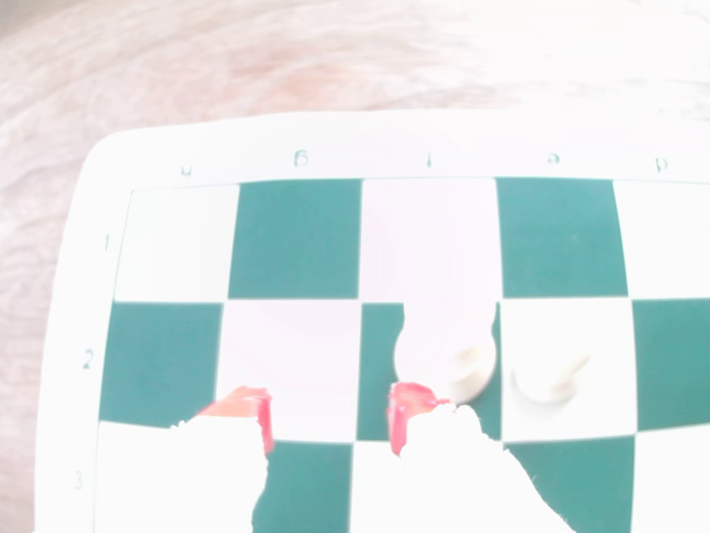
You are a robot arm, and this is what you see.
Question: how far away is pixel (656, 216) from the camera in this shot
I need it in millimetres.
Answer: Looks like 160 mm.

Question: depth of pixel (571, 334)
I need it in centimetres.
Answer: About 15.1 cm from the camera.

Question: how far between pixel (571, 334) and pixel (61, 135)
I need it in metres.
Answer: 0.188 m or so.

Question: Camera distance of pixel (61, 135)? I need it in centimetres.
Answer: The depth is 20.2 cm.

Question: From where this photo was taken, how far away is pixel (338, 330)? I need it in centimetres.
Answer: That's 16.0 cm.

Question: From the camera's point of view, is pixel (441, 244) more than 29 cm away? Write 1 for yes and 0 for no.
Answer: 0

